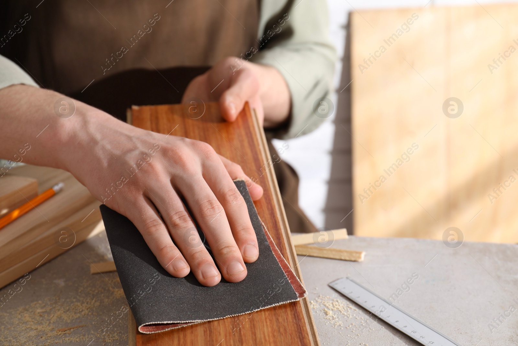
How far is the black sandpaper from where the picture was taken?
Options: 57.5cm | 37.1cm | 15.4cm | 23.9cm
37.1cm

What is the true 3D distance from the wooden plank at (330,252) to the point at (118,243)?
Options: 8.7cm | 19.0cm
19.0cm

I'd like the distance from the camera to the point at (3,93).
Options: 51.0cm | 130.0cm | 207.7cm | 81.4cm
51.0cm

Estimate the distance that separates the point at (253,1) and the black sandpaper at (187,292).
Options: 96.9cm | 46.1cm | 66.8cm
46.1cm

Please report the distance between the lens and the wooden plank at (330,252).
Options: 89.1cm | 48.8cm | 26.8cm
48.8cm

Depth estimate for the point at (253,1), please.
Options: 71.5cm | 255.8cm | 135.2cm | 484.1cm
71.5cm

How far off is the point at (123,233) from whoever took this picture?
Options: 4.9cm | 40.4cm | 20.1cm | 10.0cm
40.4cm

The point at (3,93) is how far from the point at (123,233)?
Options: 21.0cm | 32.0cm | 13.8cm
21.0cm

